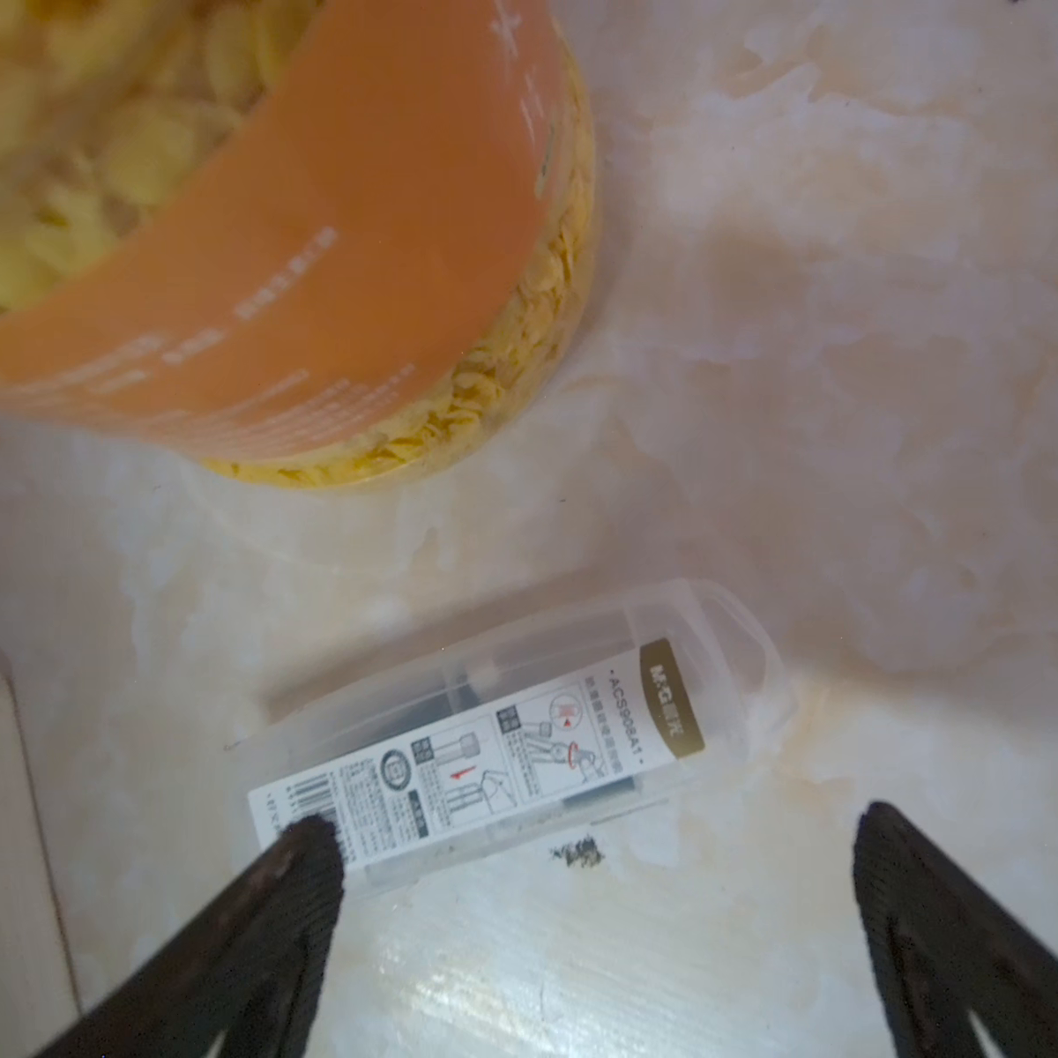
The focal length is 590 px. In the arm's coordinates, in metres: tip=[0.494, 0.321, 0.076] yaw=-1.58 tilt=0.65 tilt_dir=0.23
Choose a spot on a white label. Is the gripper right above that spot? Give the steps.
White label: pixel (568, 736)
Spot straight below the gripper: (634, 780)
Offset right in the image ≈ -0.015 m
Offset up in the image ≈ 0.009 m
Image right, in the arm's axes = (cos(yaw), sin(yaw)) = (cos(-1.58), sin(-1.58)) = (-0.009, -1.000)
Image up, in the arm's axes = (-sin(yaw), cos(yaw)) = (1.000, -0.009)
Move = offset right * image right + offset up * image up = -0.015 * (-0.009, -1.000) + 0.009 * (1.000, -0.009) = (0.009, 0.015) m
Target = tip + move = (0.494, 0.321) + (0.009, 0.015) = (0.503, 0.336) m
Distance to move = sqrt(0.009^2 + 0.015^2) = 0.017 m
Lined up (within 0.02 m)? 0.017 < 0.02, so yes
